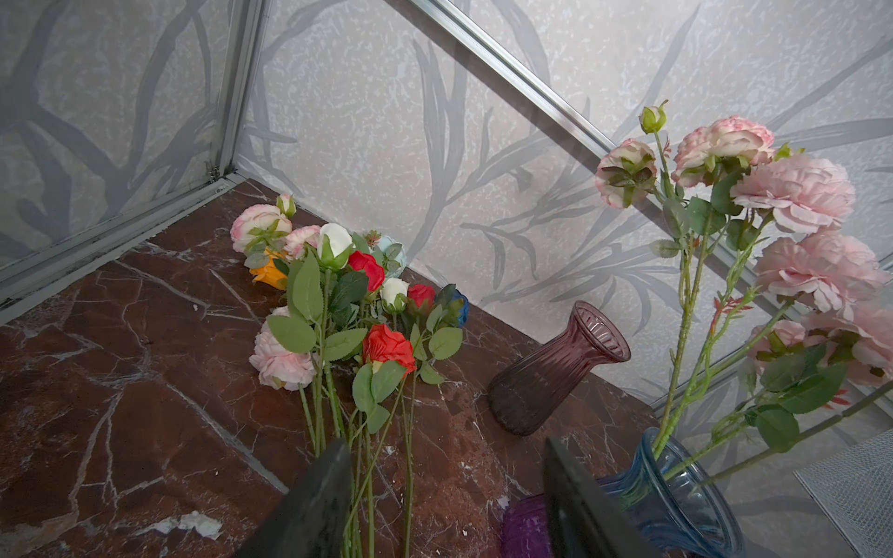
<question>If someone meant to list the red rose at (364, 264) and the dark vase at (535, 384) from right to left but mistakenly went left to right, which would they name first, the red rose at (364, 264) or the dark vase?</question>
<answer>the red rose</answer>
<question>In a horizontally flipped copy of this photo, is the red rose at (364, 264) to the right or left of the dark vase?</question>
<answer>right</answer>
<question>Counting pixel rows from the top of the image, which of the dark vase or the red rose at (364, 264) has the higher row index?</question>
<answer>the dark vase</answer>
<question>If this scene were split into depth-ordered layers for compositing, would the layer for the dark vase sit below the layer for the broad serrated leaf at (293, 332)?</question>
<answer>yes</answer>
